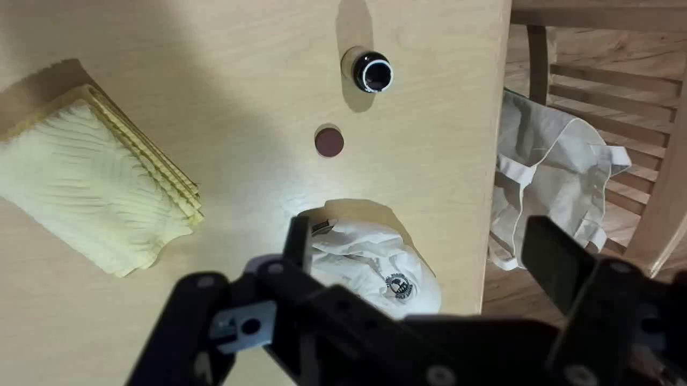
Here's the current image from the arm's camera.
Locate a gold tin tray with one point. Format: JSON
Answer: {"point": null}
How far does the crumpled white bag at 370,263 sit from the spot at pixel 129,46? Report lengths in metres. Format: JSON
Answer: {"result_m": 0.433}
